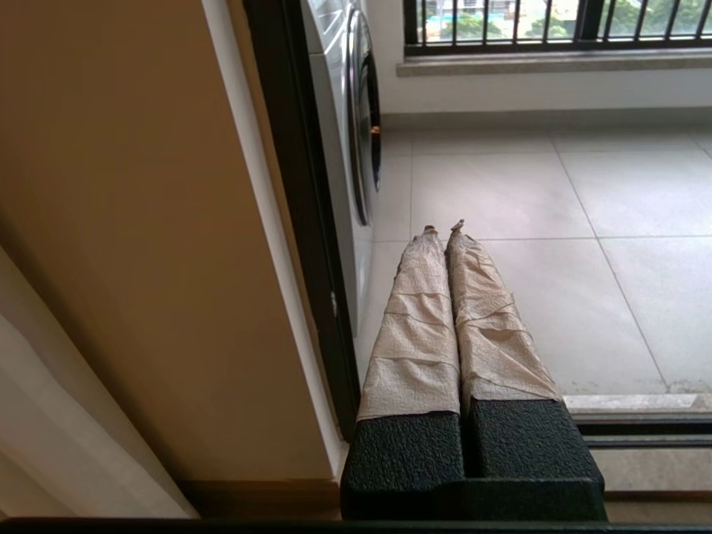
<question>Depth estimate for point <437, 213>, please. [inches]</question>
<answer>64.9</answer>
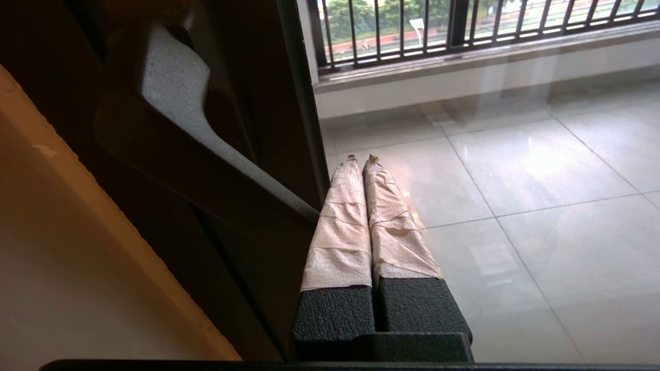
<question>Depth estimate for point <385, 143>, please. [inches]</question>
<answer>69.2</answer>
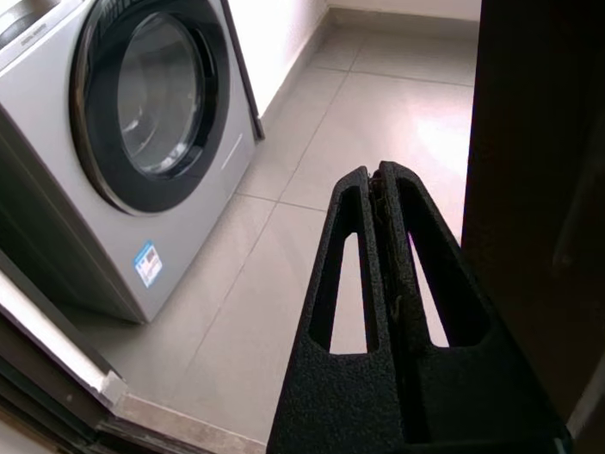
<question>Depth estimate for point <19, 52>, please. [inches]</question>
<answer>31.5</answer>
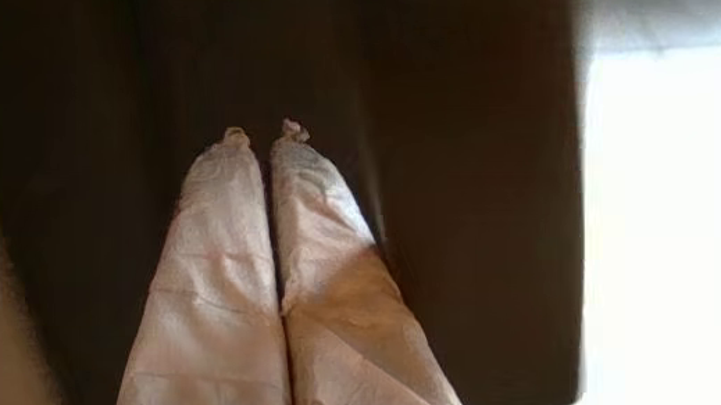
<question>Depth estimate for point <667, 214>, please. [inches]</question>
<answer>59.0</answer>
